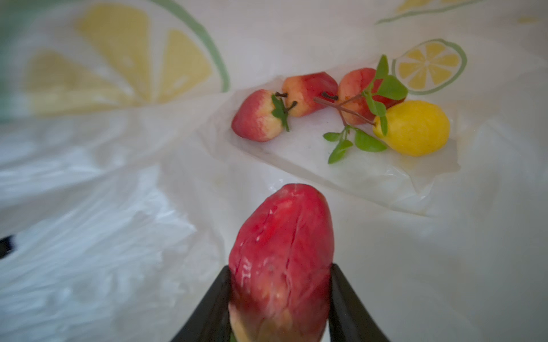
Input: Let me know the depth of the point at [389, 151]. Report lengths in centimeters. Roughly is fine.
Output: The depth is 21 cm.
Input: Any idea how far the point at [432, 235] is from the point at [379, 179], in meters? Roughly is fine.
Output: I get 0.06 m.
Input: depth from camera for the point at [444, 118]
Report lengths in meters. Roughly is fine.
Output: Depth: 0.17 m.
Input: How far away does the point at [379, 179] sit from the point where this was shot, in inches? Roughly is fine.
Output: Close to 8 in.
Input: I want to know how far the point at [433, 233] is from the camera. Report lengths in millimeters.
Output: Approximately 178 mm.
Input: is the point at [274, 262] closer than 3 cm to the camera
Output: No
